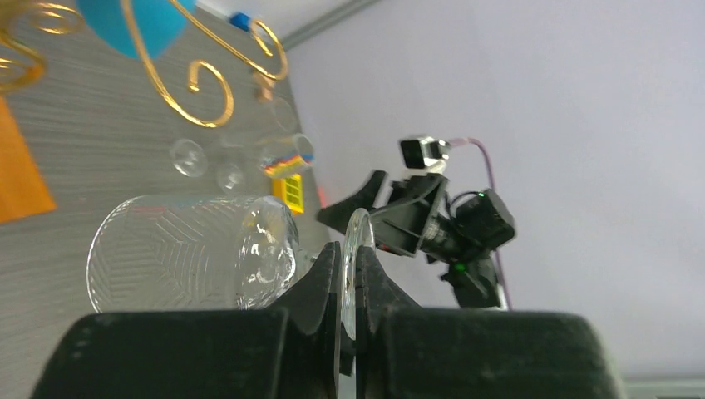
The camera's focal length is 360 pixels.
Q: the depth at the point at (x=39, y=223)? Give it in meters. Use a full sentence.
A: The point at (x=39, y=223) sits 0.408 meters from the camera.
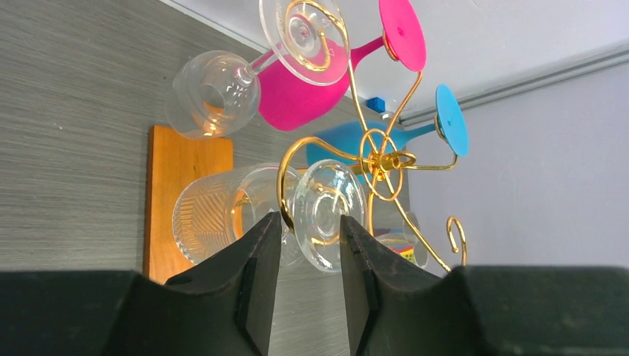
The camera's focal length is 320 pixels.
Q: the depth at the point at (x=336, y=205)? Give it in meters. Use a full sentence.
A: The point at (x=336, y=205) sits 0.170 meters from the camera.
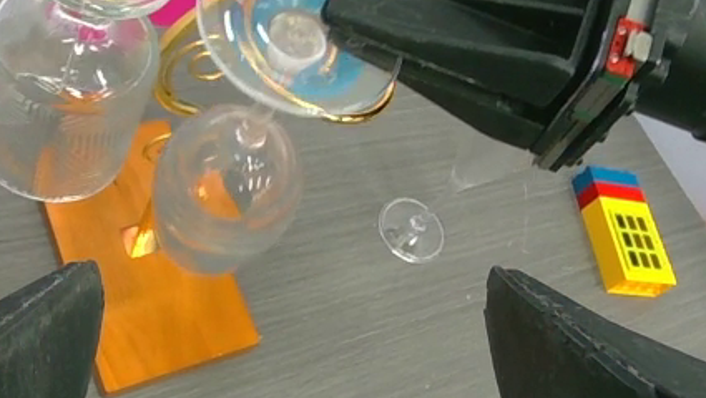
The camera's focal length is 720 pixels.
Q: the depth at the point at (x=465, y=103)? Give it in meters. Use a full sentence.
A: The point at (x=465, y=103) sits 0.246 meters from the camera.
